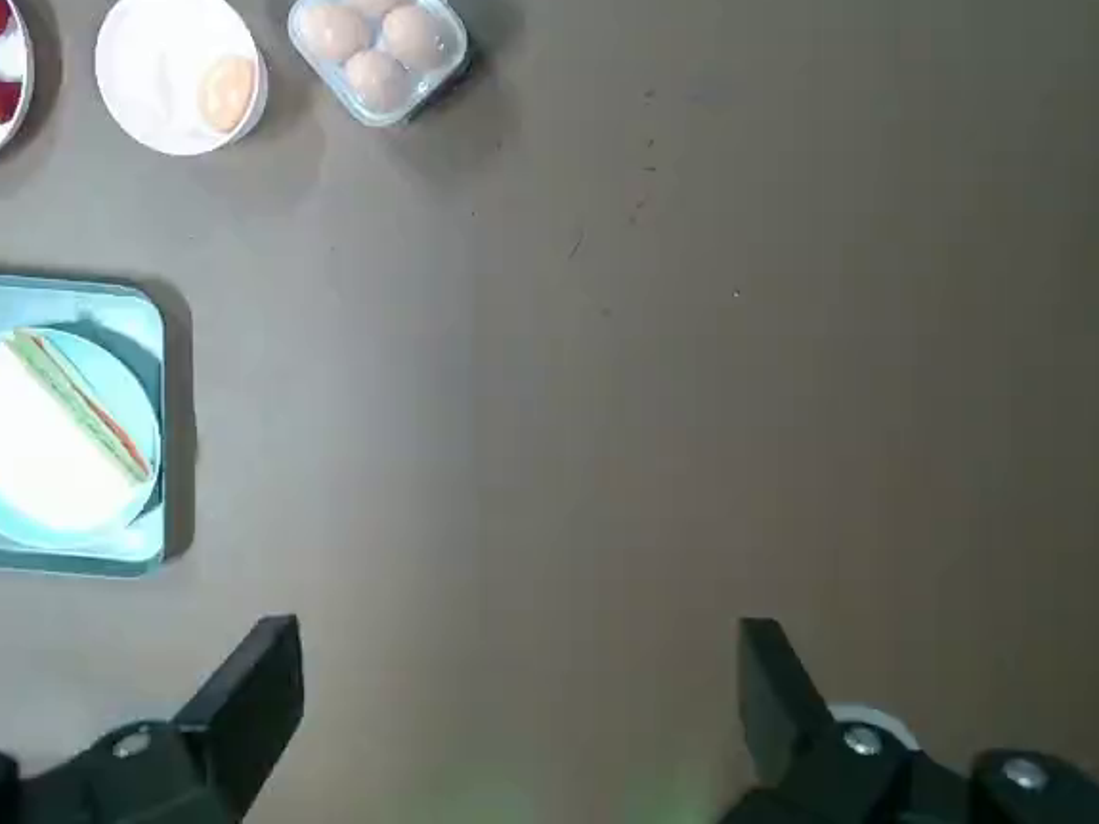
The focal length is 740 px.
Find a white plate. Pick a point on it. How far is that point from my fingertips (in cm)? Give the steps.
Where the fingertips would meet: pixel (525, 627), depth ≈ 15.6 cm
White plate: pixel (167, 29), depth ≈ 54.7 cm
Ahead = object depth − fingertip depth = 54.7 − 15.6 = 39.1 cm
Right of the fingertips ≈ -28.9 cm
Down from the fingertips ≈ -30.7 cm
Total distance = √(ahead² + right² + down²) = √(39.1² + (-28.9)² + (-30.7)²) = 57.5 cm
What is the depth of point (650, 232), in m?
0.58
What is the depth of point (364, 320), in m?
0.60
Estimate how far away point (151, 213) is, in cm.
58.9
